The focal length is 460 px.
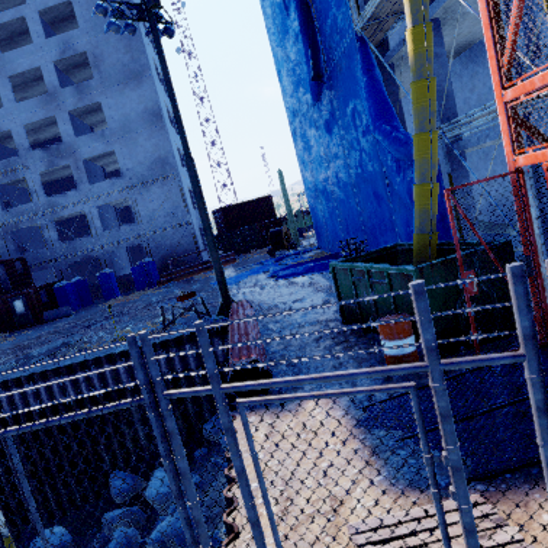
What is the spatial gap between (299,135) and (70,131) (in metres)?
20.5

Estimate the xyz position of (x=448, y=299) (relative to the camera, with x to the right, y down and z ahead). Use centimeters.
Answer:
(295, 47, 860)

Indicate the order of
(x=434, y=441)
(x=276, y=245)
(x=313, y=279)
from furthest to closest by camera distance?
(x=276, y=245) → (x=313, y=279) → (x=434, y=441)

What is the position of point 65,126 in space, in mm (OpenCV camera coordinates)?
(-17295, -12179, 36888)

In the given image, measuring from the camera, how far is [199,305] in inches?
831

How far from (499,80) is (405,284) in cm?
348

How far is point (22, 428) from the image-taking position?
268cm

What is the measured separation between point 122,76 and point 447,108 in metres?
29.8

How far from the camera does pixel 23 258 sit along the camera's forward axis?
35393mm

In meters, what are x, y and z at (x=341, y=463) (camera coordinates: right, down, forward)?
(0.82, 2.39, 5.92)

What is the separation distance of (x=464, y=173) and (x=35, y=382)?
1598 cm

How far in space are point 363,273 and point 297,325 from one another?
11.8 ft

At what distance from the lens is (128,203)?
1880 inches

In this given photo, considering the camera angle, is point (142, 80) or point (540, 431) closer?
point (540, 431)

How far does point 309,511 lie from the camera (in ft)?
16.8

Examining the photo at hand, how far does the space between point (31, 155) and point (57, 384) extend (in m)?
28.5

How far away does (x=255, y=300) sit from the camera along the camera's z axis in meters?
18.7

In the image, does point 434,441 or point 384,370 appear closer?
point 384,370

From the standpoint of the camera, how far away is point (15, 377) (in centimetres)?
1530

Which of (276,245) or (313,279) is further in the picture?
(276,245)

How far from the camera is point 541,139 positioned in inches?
260

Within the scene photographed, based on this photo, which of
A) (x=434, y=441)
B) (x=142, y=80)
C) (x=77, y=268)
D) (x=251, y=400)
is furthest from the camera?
(x=77, y=268)

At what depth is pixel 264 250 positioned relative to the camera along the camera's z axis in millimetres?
44391
